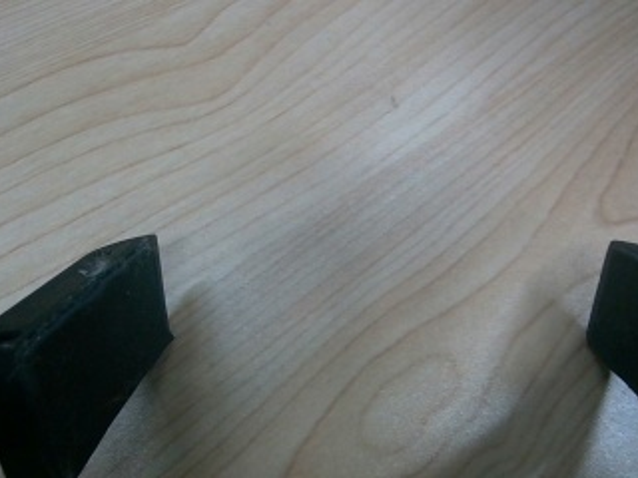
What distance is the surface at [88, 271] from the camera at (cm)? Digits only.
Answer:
7.1
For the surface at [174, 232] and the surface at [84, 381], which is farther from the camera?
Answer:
surface at [174, 232]
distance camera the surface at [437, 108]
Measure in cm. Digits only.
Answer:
12.1
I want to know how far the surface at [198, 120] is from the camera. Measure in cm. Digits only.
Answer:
12.2
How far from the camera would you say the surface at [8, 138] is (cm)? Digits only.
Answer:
12.2
